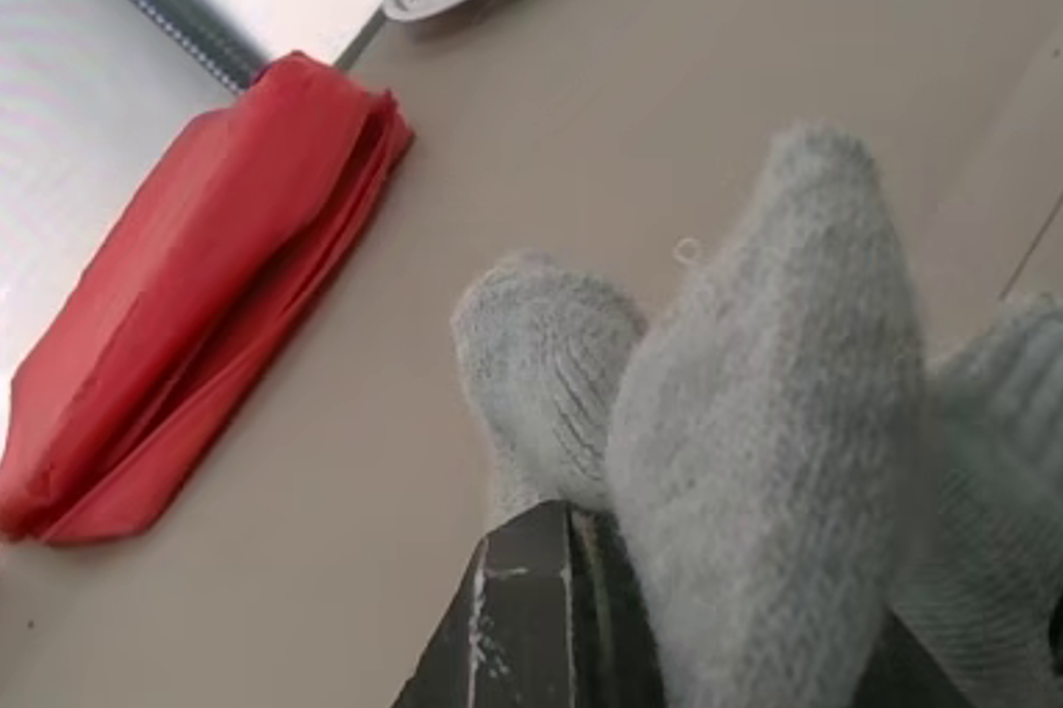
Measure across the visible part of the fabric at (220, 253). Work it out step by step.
Physical span ≈ 21.1 cm
Edge pixels: (21, 537), (344, 79)
Span in the image = √((344 - 21)² + (537 - 79)²) = 560 px
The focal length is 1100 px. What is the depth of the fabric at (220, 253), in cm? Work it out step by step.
Distance = focal length · physical span / span in the image = 1100 · 21.1 / 560 = 41.4 cm
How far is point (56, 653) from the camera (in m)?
0.404
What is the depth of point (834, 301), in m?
0.062
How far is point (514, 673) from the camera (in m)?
0.063
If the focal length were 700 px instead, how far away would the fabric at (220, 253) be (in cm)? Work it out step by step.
Distance = focal length · physical span / span in the image = 700 · 21.1 / 560 = 26.4 cm
